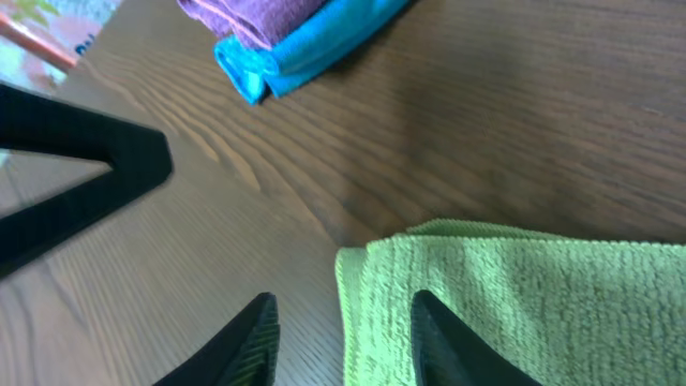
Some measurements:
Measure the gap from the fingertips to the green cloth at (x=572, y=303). 8.3 cm from the fingertips.
